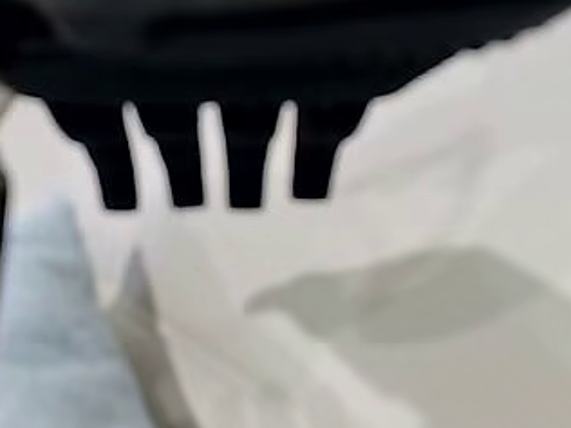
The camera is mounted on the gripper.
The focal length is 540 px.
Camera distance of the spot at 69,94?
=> The range from the camera to the spot at 69,94 is 8 cm.
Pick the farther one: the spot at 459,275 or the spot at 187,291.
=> Looking at the spot at 459,275 and the spot at 187,291, the one further back is the spot at 187,291.
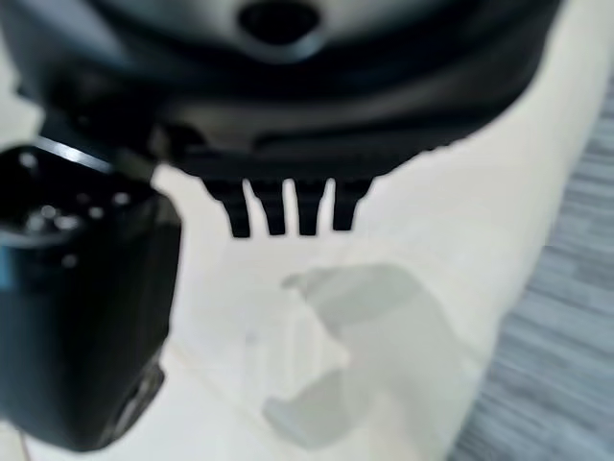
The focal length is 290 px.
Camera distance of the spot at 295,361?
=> The range from the camera to the spot at 295,361 is 23 cm.
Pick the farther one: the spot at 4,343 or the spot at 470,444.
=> Looking at the spot at 4,343 and the spot at 470,444, the one further back is the spot at 470,444.
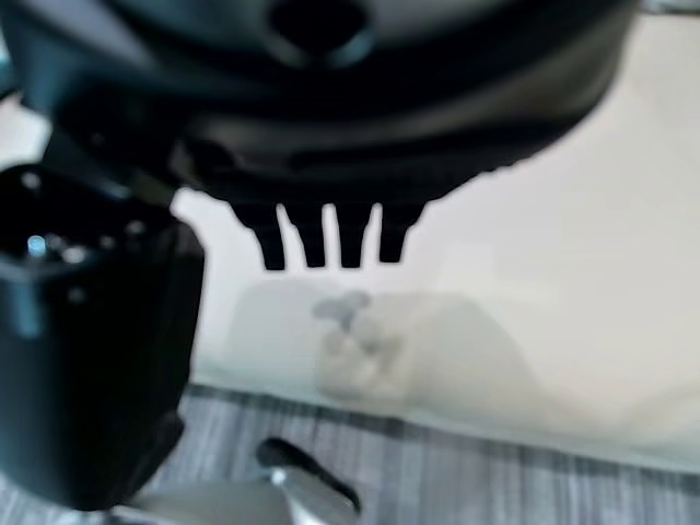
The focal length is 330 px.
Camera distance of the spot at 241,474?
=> The range from the camera to the spot at 241,474 is 58 cm.
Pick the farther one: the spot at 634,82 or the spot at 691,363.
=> Looking at the spot at 634,82 and the spot at 691,363, the one further back is the spot at 634,82.
